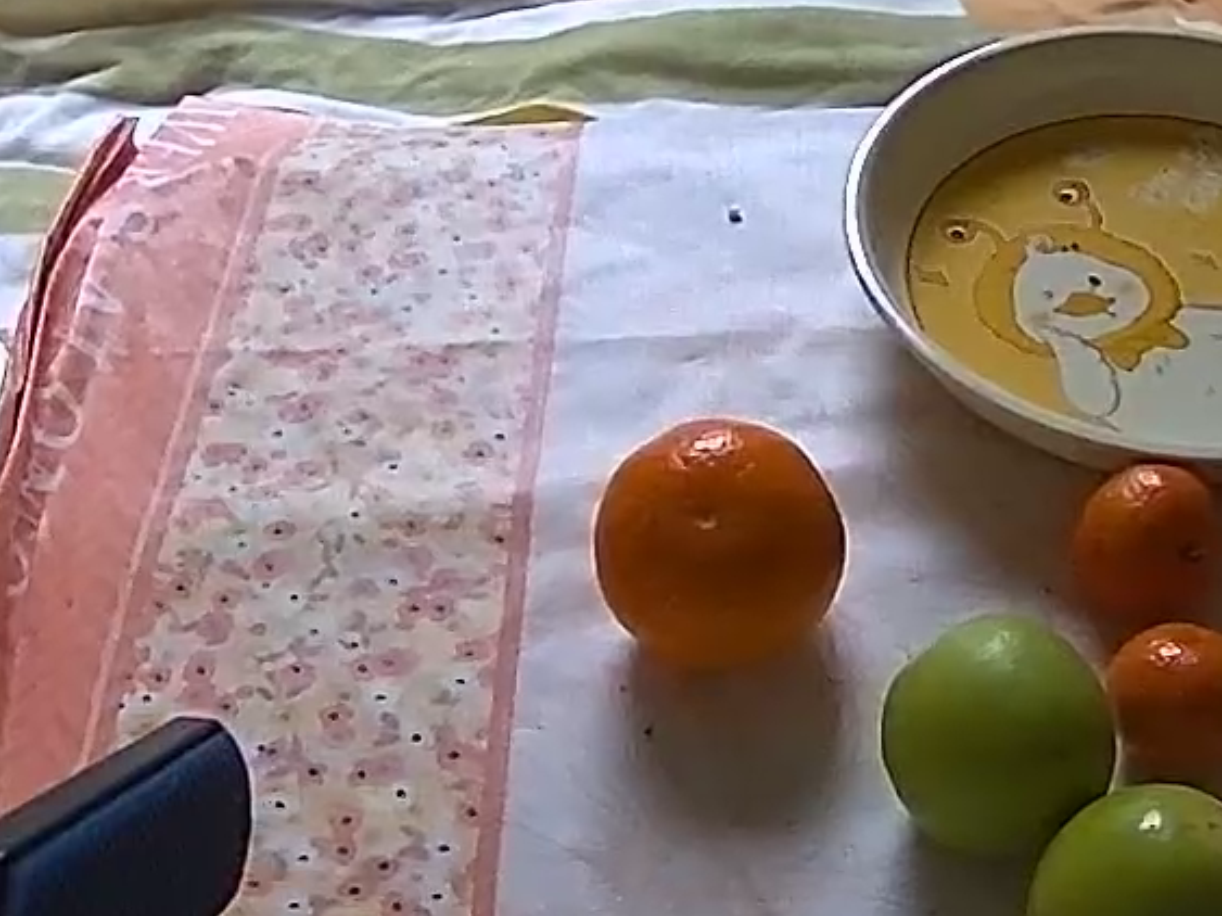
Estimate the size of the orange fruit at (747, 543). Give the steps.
True span ≈ 6.1 cm
Endpoints: (593, 543), (843, 543)
Span in the image = 843 - 593 = 250 px
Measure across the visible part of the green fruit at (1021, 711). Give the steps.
True span ≈ 5.2 cm
Endpoints: (909, 811), (1084, 657)
Span in the image = √((1084 - 909)² + (811 - 657)²) = 233 px
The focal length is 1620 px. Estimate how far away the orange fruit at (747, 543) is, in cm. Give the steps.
Distance from the camera = focal length × true span / span in the image = 1620 × 6.1 / 250 = 39.5 cm
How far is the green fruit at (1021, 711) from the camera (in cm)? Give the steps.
Distance from the camera = focal length × true span / span in the image = 1620 × 5.2 / 233 = 36.2 cm
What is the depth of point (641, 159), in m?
0.560
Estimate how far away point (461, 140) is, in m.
0.573
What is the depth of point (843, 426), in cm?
46.7
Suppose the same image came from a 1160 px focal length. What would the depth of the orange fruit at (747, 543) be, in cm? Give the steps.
Distance from the camera = focal length × true span / span in the image = 1160 × 6.1 / 250 = 28.3 cm
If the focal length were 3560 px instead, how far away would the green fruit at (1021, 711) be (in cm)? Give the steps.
Distance from the camera = focal length × true span / span in the image = 3560 × 5.2 / 233 = 79.5 cm
